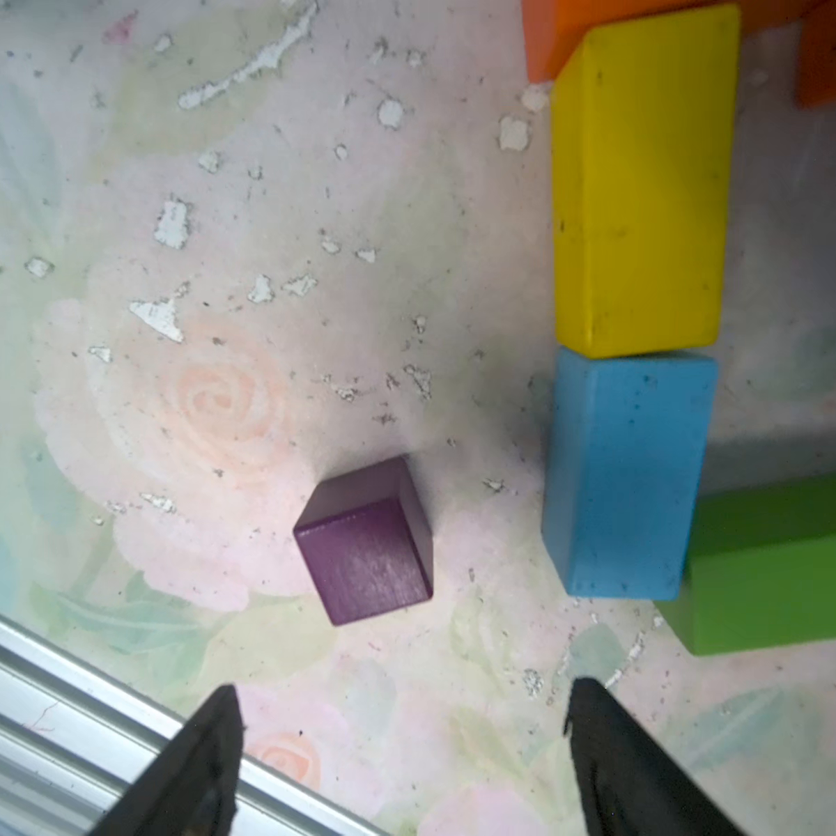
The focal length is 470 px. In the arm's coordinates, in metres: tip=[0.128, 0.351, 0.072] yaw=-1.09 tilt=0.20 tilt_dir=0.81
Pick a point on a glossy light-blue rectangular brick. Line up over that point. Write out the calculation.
Glossy light-blue rectangular brick: at (633, 405)
Going straight down, the gripper lands at: (401, 603)
Gap right in the picture ~ 0.051 m
Gap up in the picture ~ 0.051 m
Picture right, in the arm's axes = (cos(yaw), sin(yaw)) = (cos(-1.09), sin(-1.09)) = (0.462, -0.887)
Picture up, in the arm's axes = (-sin(yaw), cos(yaw)) = (0.887, 0.462)
Move = gap right * picture right + gap up * picture up = 0.051 * (0.462, -0.887) + 0.051 * (0.887, 0.462) = (0.069, -0.022) m
New position = tip + move = (0.128, 0.351) + (0.069, -0.022) = (0.197, 0.329) m
Length of the move = sqrt(0.069**2 + (-0.022)**2) = 0.072 m
Already lined up (within 0.02 m)? 0.072 >= 0.02, so no
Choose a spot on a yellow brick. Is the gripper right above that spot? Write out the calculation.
Yellow brick: at (642, 94)
Going straight down, the gripper lands at: (401, 603)
Gap right in the picture ~ 0.045 m
Gap up in the picture ~ 0.107 m
Picture right, in the arm's axes = (cos(yaw), sin(yaw)) = (cos(-1.09), sin(-1.09)) = (0.462, -0.887)
Picture up, in the arm's axes = (-sin(yaw), cos(yaw)) = (0.887, 0.462)
Move = gap right * picture right + gap up * picture up = 0.045 * (0.462, -0.887) + 0.107 * (0.887, 0.462) = (0.116, 0.010) m
New position = tip + move = (0.128, 0.351) + (0.116, 0.010) = (0.244, 0.361) m
Length of the move = sqrt(0.116**2 + 0.010**2) = 0.116 m
Lined up (within 0.02 m)? 0.116 >= 0.02, so no
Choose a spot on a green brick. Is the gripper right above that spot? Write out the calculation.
Green brick: at (818, 559)
Going straight down, the gripper lands at: (401, 603)
Gap right in the picture ~ 0.102 m
Gap up in the picture ~ 0.014 m
Picture right, in the arm's axes = (cos(yaw), sin(yaw)) = (cos(-1.09), sin(-1.09)) = (0.462, -0.887)
Picture up, in the arm's axes = (-sin(yaw), cos(yaw)) = (0.887, 0.462)
Move = gap right * picture right + gap up * picture up = 0.102 * (0.462, -0.887) + 0.014 * (0.887, 0.462) = (0.060, -0.084) m
New position = tip + move = (0.128, 0.351) + (0.060, -0.084) = (0.188, 0.267) m
Length of the move = sqrt(0.060**2 + (-0.084)**2) = 0.103 m
Lined up (within 0.02 m)? 0.103 >= 0.02, so no
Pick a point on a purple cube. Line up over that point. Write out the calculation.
Purple cube: at (364, 535)
Going straight down, the gripper lands at: (401, 603)
Gap right in the picture ~ -0.010 m
Gap up in the picture ~ 0.019 m
Picture right, in the arm's axes = (cos(yaw), sin(yaw)) = (cos(-1.09), sin(-1.09)) = (0.462, -0.887)
Picture up, in the arm's axes = (-sin(yaw), cos(yaw)) = (0.887, 0.462)
Move = gap right * picture right + gap up * picture up = -0.010 * (0.462, -0.887) + 0.019 * (0.887, 0.462) = (0.012, 0.018) m
New position = tip + move = (0.128, 0.351) + (0.012, 0.018) = (0.140, 0.369) m
Length of the move = sqrt(0.012**2 + 0.018**2) = 0.022 m
Already lined up (within 0.02 m)? 0.022 >= 0.02, so no
